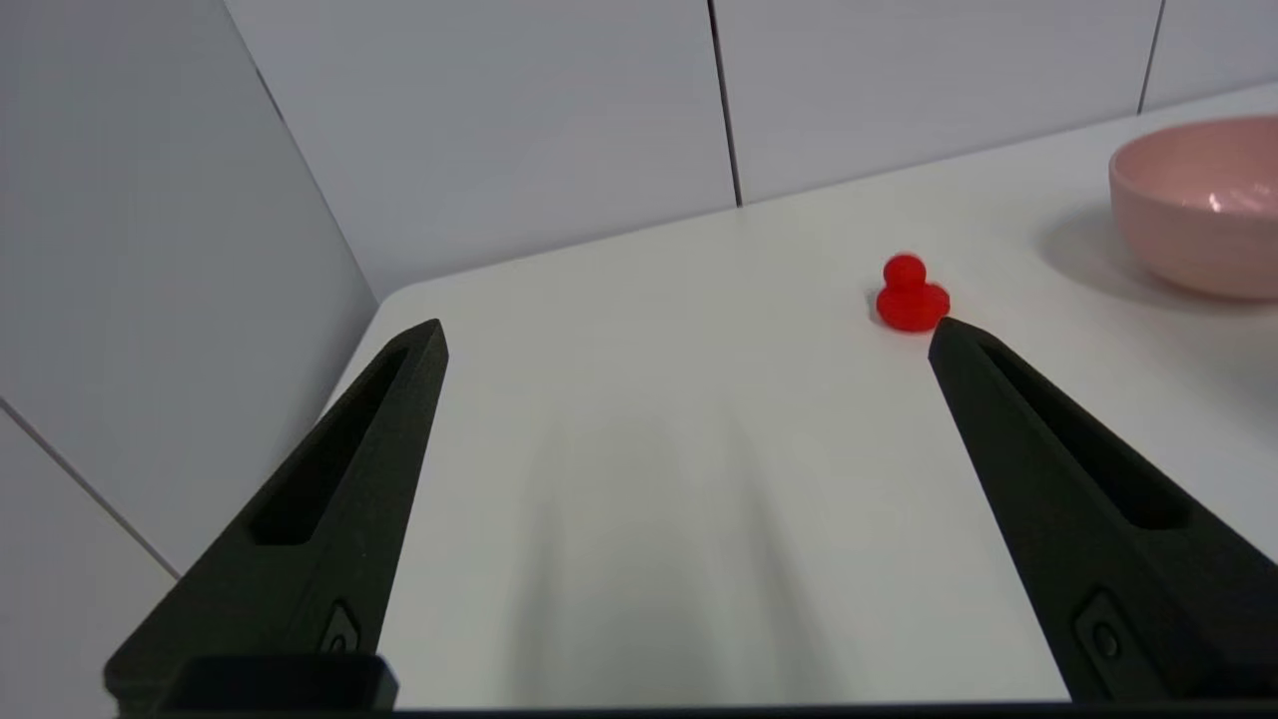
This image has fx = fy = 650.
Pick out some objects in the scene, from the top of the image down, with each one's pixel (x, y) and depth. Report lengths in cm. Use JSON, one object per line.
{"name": "pink bowl", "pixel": [1197, 203], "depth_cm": 43.0}
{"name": "red knobbed object", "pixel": [907, 303], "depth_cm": 41.5}

